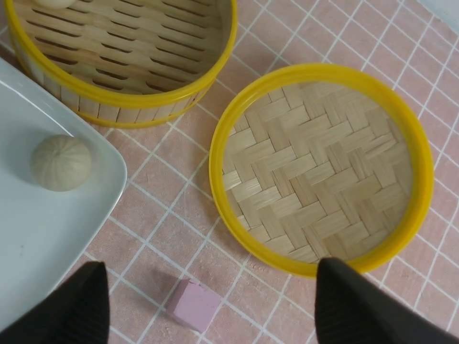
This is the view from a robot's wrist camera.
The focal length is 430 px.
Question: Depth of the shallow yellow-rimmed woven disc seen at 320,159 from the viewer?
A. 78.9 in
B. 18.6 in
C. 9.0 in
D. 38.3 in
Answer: B

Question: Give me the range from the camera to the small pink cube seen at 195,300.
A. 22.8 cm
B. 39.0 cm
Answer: B

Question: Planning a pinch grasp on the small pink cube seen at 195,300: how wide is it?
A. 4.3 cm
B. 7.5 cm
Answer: A

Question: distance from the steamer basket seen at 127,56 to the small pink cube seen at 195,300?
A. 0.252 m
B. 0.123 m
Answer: A

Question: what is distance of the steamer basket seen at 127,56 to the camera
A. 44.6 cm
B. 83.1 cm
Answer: A

